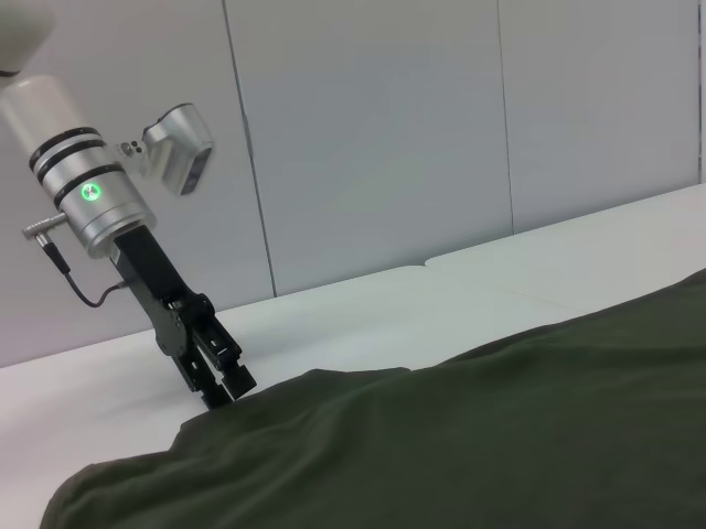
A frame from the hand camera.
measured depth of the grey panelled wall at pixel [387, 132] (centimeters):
94.1
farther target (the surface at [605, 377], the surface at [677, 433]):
surface at [605, 377]
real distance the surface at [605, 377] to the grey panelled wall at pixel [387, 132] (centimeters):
52.2
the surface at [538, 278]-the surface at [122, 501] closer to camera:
surface at [122, 501]
